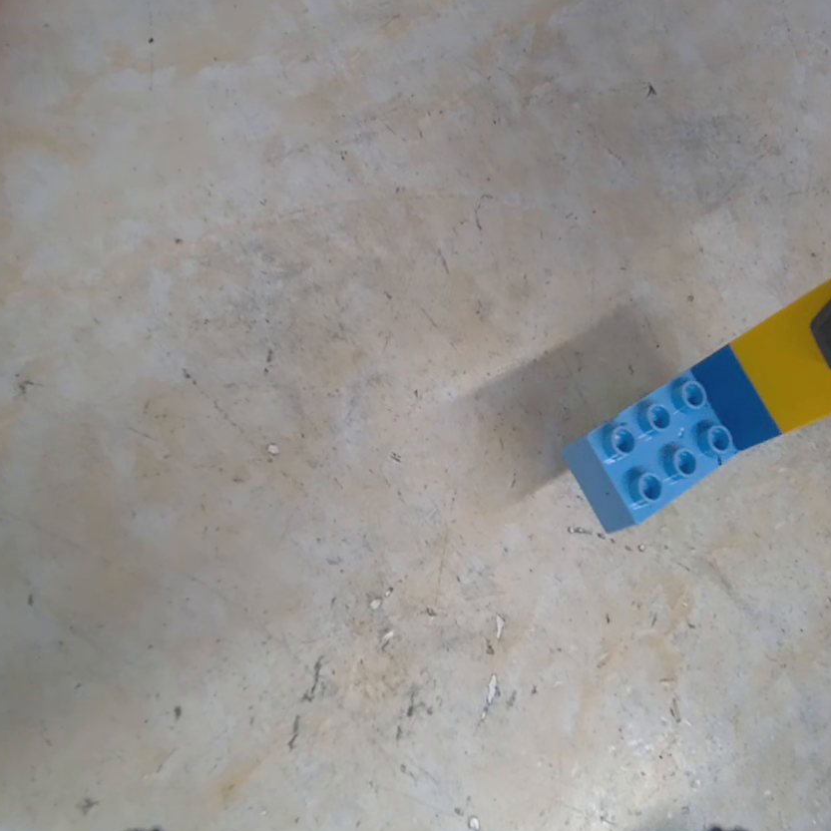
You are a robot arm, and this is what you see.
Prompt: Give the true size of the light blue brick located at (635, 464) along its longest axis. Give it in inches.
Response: 2.0 inches.

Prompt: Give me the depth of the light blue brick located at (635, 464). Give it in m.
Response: 0.212 metres.

